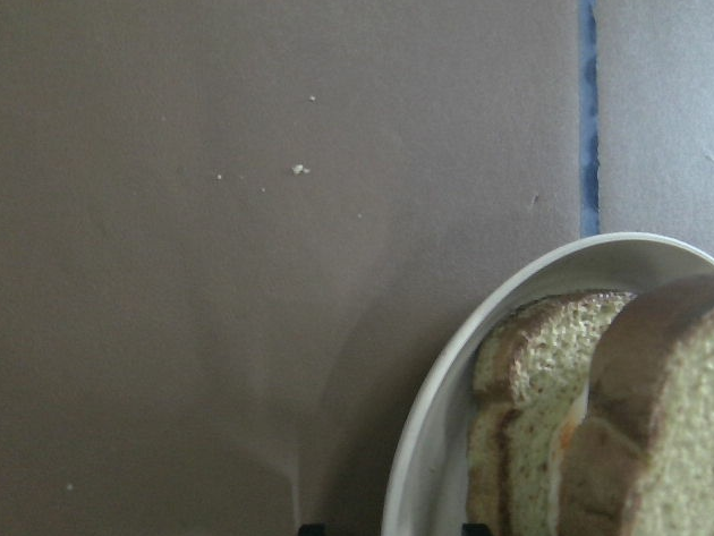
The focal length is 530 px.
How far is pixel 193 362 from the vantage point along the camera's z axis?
15.2 cm

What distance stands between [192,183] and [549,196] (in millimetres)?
134

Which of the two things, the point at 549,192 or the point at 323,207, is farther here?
the point at 549,192

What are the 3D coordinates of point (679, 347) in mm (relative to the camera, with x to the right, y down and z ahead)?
(76, 19, 124)

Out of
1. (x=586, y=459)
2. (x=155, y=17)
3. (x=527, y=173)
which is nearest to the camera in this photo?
(x=586, y=459)

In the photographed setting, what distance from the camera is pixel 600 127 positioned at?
0.723 ft

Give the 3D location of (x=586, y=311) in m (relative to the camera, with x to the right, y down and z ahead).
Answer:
(0.075, 0.014, 0.172)

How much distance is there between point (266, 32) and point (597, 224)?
0.148 metres

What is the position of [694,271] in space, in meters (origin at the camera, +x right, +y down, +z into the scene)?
(0.127, 0.001, 0.198)

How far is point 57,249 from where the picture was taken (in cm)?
14.0

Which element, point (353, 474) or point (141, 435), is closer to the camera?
point (141, 435)

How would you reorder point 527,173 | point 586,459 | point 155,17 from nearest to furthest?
point 586,459 < point 155,17 < point 527,173

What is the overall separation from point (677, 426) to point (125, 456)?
0.462ft

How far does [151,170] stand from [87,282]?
0.036m

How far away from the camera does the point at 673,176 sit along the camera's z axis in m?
0.236

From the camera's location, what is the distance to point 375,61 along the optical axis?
18.1 cm

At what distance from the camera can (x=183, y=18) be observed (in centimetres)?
15.7

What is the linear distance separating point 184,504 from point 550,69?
20.4 centimetres

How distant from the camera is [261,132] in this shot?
164 millimetres

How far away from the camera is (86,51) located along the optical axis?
14.6 centimetres

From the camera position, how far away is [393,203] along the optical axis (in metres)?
0.180

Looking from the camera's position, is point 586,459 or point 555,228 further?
point 555,228

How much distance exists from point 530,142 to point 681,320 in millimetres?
99
